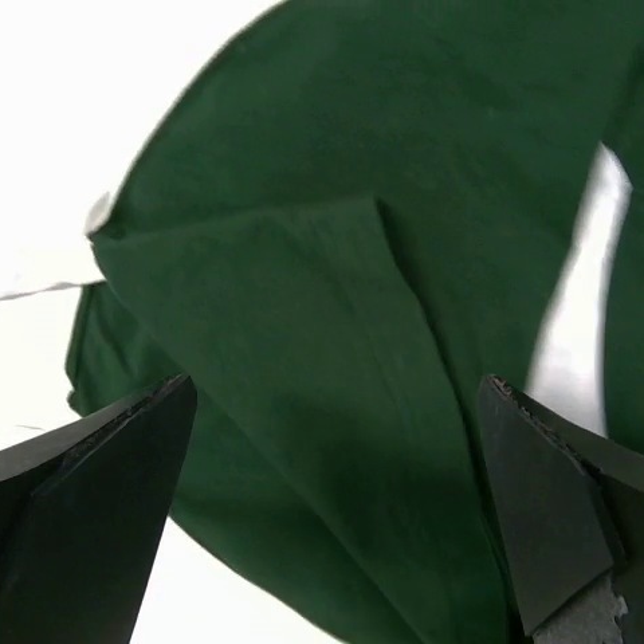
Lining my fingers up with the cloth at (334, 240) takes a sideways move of 0.3 centimetres to the left.
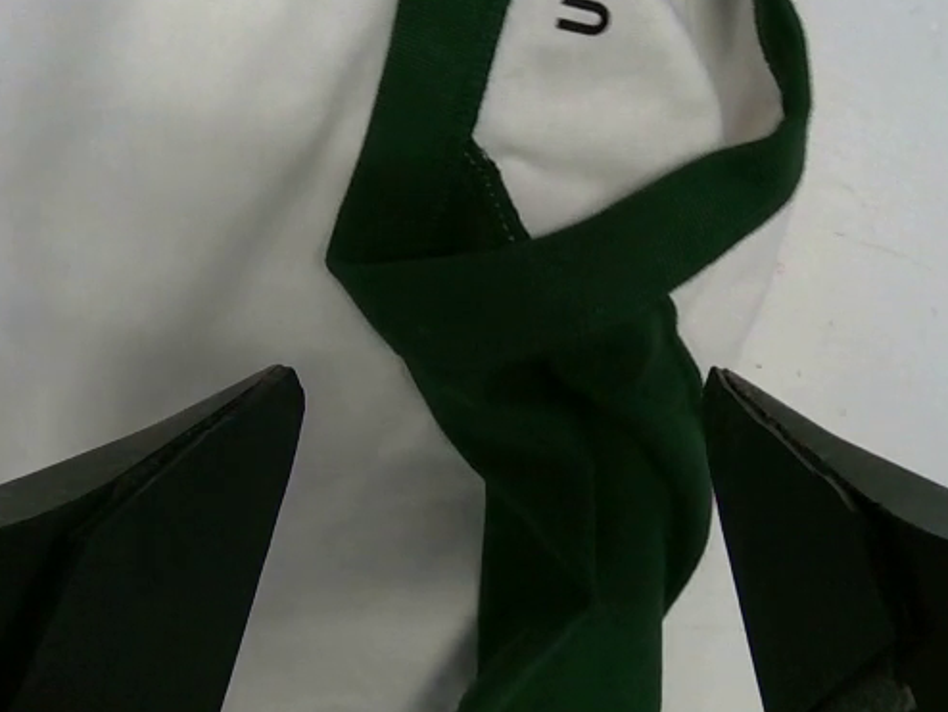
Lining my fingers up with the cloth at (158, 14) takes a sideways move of 7.2 centimetres to the left.
